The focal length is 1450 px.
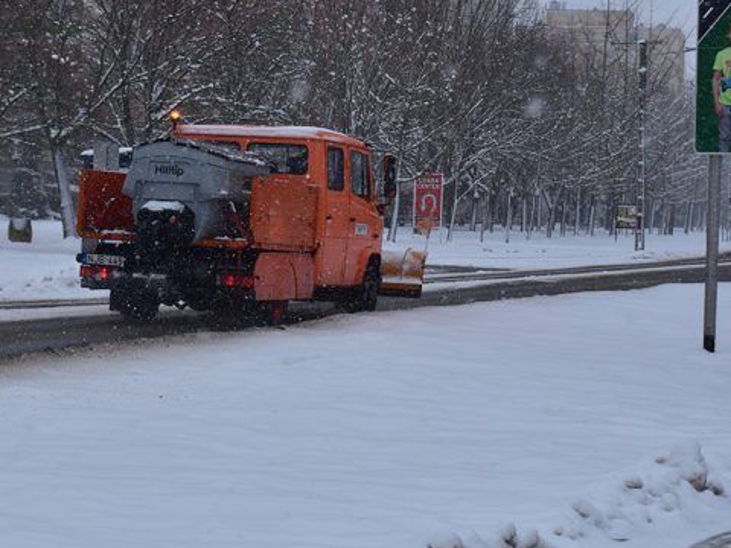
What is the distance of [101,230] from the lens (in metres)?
19.3

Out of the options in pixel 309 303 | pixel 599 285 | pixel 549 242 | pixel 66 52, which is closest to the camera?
pixel 309 303

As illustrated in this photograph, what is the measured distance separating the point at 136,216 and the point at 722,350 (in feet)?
26.2

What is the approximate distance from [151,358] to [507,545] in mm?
8178

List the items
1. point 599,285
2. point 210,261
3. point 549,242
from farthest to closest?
point 549,242, point 599,285, point 210,261

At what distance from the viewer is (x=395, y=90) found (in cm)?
5267

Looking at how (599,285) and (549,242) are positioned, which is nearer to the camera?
(599,285)

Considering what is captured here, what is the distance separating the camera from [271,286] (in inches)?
734

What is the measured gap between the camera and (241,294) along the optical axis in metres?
18.3

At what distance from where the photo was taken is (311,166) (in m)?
20.2

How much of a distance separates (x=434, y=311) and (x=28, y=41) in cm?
2247

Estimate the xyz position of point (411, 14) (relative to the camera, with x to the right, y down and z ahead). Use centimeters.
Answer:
(180, -1007, 5632)

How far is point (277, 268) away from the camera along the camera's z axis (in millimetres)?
18754

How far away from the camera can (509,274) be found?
120 feet

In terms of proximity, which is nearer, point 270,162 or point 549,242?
point 270,162

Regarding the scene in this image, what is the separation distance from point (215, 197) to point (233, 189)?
31 cm

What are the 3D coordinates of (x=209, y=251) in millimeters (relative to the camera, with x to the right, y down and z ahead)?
(-1992, -282, 18497)

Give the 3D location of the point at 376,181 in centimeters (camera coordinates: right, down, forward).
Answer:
(18, -143, 2250)

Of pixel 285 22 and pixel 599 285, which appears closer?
pixel 599 285

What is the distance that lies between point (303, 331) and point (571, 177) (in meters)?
60.1

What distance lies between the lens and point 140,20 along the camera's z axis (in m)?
38.6

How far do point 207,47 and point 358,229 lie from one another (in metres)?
19.5

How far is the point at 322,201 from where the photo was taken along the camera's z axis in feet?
65.0
